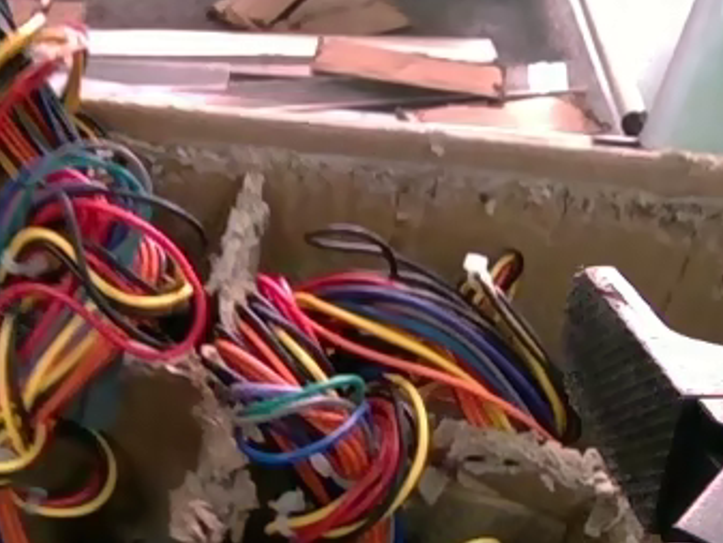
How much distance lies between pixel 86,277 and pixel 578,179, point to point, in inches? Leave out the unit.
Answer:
5.8
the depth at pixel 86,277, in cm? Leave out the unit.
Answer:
18.7
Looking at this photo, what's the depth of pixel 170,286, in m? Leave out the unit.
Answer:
0.192
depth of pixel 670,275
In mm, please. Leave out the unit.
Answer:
290
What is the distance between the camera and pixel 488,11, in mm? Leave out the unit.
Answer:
1412
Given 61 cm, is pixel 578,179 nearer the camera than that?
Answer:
yes
